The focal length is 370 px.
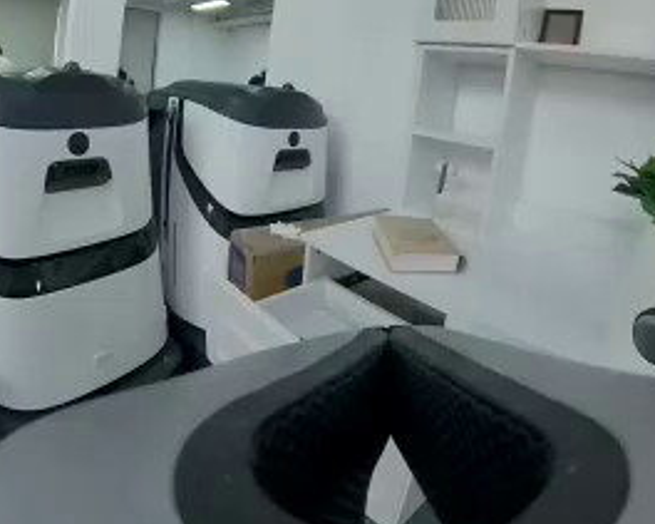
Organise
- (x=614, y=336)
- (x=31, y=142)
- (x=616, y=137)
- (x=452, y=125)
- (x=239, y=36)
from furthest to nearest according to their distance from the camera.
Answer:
(x=239, y=36)
(x=452, y=125)
(x=616, y=137)
(x=31, y=142)
(x=614, y=336)

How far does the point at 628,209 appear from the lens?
0.84m

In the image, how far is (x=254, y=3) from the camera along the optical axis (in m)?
4.19

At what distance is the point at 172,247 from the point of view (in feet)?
4.30

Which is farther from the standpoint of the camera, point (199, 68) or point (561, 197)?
point (199, 68)

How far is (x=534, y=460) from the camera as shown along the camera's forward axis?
0.06 meters

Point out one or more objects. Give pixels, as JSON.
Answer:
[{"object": "open drawer", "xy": [286, 314]}]

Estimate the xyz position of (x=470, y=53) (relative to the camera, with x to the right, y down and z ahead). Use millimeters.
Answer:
(378, -543, 840)

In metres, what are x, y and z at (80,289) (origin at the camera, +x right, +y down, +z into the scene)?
(-0.615, 0.094, 0.898)

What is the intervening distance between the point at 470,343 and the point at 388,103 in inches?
53.39

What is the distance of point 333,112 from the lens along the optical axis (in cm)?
151.3

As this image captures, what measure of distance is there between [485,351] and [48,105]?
953mm

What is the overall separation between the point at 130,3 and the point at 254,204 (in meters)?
5.04

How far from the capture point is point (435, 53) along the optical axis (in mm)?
910

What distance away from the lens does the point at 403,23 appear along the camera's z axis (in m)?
1.15

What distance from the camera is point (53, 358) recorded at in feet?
2.93

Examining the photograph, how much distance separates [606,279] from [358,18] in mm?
1283

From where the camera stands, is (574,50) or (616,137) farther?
(616,137)
